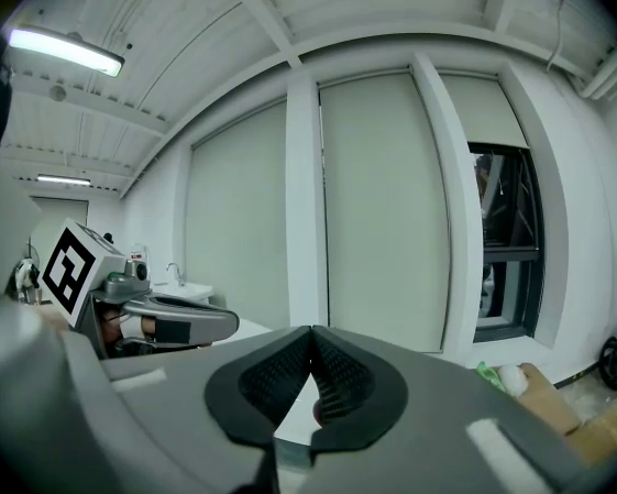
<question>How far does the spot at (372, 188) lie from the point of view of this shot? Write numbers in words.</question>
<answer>Forty inches</answer>
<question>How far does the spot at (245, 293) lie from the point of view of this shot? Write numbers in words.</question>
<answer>Fifty-five inches</answer>
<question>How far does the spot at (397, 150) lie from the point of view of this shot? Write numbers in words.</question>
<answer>Thirty-seven inches</answer>
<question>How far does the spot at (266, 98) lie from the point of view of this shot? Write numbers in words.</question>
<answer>Fifty inches</answer>
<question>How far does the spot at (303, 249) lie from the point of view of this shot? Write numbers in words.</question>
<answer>Forty inches</answer>
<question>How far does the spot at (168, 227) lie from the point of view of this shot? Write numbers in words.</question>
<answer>Sixty-eight inches</answer>
